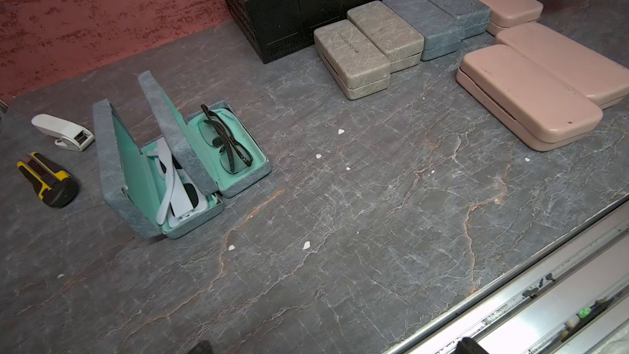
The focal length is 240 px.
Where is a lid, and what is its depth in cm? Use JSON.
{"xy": [551, 109], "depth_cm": 26.0}
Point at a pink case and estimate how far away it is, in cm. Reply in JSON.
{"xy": [515, 11], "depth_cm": 37.2}
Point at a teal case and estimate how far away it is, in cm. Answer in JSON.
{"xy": [124, 164], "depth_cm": 23.5}
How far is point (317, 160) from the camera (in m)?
0.305
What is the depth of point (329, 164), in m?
0.299
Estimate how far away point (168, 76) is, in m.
0.466
